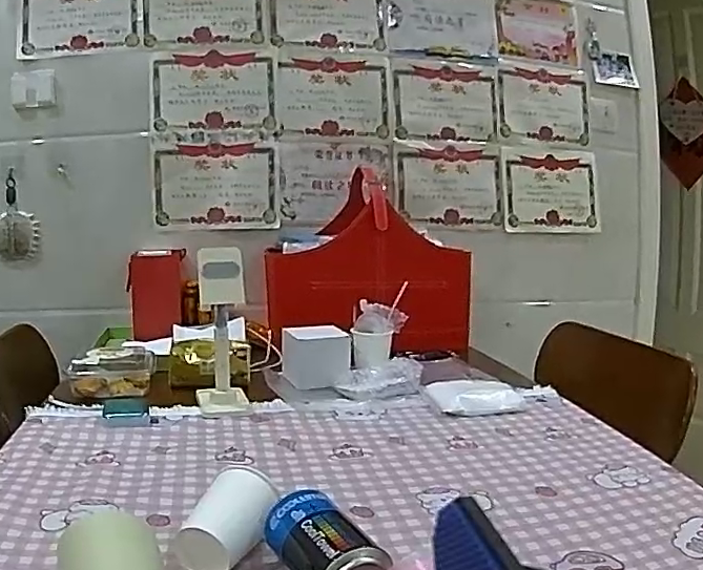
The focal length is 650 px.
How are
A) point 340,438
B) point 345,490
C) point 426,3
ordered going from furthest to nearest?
point 426,3 > point 340,438 > point 345,490

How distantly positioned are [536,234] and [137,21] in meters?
1.063

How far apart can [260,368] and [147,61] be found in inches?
28.62

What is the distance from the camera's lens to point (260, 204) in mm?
1417

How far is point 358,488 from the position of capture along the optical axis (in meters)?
0.682

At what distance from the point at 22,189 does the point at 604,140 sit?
1434 millimetres

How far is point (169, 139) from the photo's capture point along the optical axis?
1.357 metres

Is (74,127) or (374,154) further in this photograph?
(374,154)

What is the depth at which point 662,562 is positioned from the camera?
514 millimetres

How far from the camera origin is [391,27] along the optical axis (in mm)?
1436

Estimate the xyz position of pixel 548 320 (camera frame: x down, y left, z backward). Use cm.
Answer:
(8.3, -50.6, -160.6)

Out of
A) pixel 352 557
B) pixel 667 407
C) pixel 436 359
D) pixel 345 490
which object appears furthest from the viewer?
pixel 436 359

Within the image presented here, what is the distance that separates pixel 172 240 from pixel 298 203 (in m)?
0.292

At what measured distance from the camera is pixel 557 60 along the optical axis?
5.037 feet

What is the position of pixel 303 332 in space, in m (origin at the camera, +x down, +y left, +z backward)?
(0.079, 0.081, -1.082)

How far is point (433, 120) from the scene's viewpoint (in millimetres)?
1482

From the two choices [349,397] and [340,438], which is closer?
[340,438]

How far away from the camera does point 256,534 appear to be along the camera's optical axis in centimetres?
50.9

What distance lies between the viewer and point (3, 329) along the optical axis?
131.6cm

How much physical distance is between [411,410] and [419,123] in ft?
2.525

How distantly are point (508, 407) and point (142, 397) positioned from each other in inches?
22.29

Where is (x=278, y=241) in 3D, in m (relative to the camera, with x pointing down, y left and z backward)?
(-0.096, 0.160, -1.435)

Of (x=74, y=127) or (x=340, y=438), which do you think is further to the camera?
(x=74, y=127)
